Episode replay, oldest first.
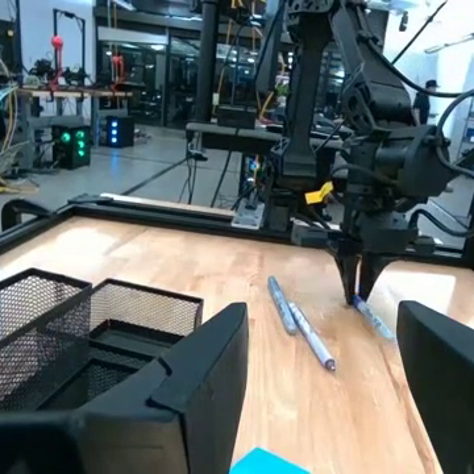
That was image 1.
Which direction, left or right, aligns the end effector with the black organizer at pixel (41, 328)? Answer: Left.
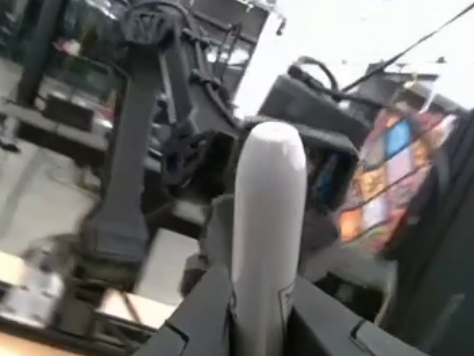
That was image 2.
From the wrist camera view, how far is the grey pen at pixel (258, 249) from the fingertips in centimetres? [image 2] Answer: 3.7 cm.
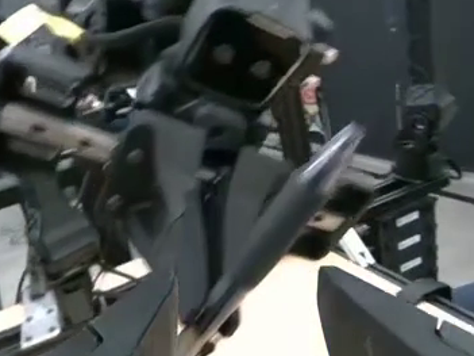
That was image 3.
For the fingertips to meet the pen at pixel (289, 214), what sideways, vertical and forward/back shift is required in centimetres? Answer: 1.3 cm right / 1.2 cm up / 1.5 cm forward.
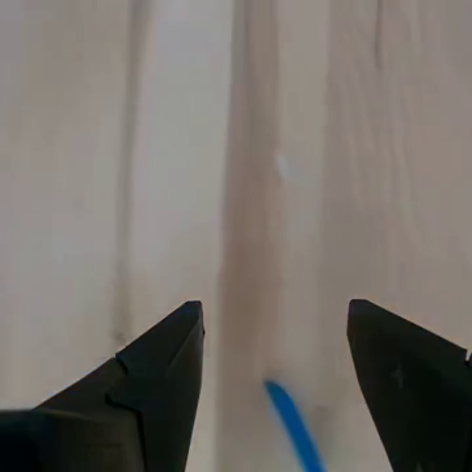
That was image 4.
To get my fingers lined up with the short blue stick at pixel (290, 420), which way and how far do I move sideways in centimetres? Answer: 1.6 cm right.
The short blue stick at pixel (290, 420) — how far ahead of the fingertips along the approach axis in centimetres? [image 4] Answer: 6.1 cm.
